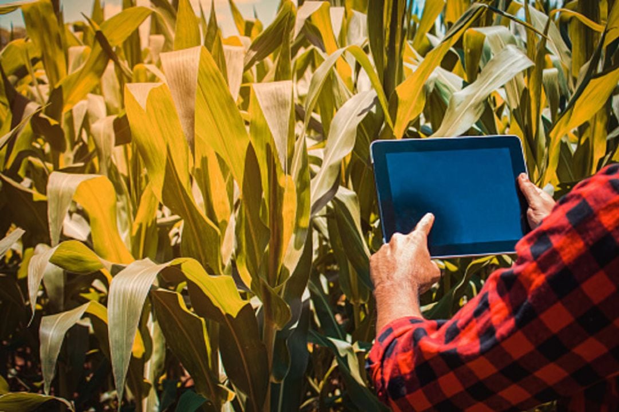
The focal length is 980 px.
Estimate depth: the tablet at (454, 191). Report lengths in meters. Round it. about 1.57 m
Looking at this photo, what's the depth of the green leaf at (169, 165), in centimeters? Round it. about 164 cm
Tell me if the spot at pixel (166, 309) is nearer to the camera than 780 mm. no
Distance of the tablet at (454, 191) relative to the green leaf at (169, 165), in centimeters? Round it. about 48 cm
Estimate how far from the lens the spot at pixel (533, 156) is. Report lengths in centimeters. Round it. about 193 cm
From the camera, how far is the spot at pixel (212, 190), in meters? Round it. about 1.76 m
